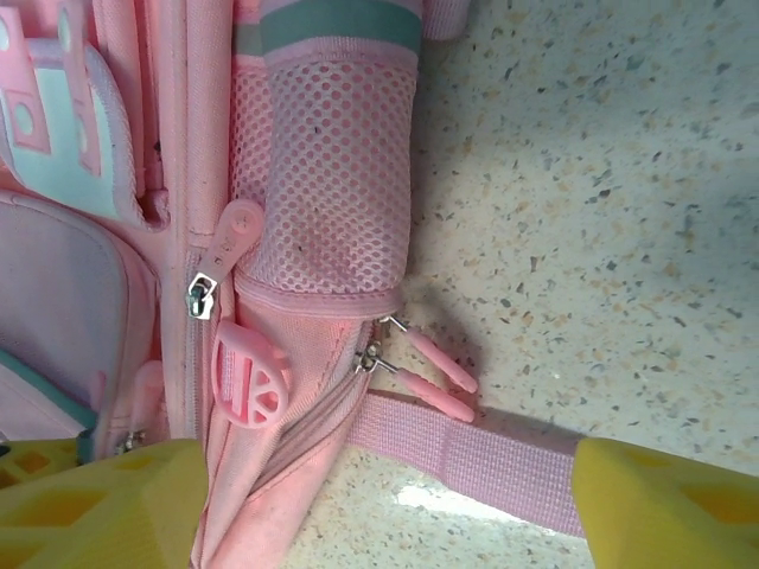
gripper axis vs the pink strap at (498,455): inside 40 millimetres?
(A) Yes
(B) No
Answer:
B
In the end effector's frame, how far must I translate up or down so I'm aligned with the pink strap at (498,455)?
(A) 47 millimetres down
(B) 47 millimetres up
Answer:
A
